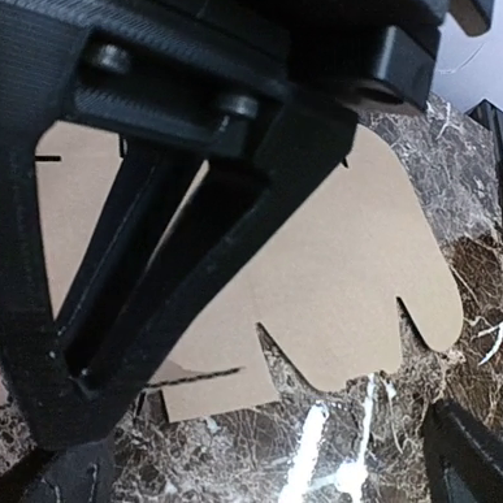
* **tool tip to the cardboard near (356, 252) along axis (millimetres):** 183
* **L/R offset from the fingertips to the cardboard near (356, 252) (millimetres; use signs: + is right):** 57
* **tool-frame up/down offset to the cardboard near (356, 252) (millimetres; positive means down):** 65
